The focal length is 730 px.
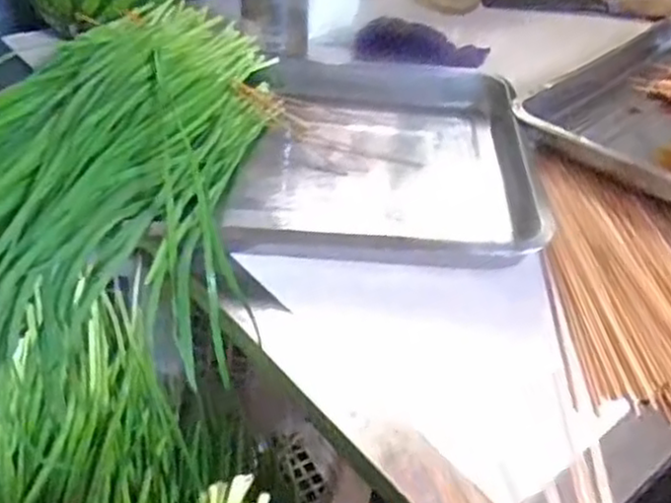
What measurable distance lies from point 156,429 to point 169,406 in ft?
0.094

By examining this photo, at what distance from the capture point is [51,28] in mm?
808

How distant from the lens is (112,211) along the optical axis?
0.567 meters

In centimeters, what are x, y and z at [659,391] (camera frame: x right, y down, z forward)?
(21.7, 9.4, 47.9)

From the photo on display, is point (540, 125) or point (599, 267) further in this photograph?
point (540, 125)

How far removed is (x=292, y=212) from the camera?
64.1 centimetres

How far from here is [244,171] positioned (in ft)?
2.180

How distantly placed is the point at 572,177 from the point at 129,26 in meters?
0.470

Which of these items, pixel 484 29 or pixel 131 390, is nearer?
pixel 131 390

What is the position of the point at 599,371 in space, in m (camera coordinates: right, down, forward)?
(0.182, 0.083, 0.496)

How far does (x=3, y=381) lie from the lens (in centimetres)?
56.9

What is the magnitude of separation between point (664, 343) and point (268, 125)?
0.397 metres

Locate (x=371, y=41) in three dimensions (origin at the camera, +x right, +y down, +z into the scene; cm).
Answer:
(4.4, -25.3, 87.1)

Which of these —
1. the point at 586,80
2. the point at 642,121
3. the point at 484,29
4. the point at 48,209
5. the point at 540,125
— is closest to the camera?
the point at 48,209

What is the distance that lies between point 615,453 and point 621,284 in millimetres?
149

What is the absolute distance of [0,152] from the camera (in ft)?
1.779

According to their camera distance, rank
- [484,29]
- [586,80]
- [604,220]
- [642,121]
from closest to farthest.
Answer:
[604,220], [642,121], [586,80], [484,29]

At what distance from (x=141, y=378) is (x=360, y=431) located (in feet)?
0.864

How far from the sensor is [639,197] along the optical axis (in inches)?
25.66

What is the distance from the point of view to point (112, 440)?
60.3 centimetres

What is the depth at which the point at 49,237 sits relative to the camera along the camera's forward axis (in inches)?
21.65

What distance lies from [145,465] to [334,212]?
0.262 metres
